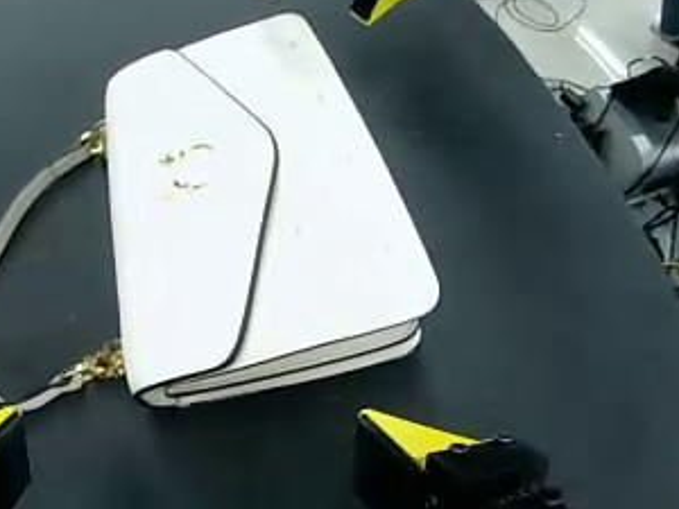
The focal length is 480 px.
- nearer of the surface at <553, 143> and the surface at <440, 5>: surface at <553, 143>
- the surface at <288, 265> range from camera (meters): 0.19
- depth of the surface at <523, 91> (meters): 0.32
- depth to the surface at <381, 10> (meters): 0.27
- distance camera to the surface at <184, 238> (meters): 0.20
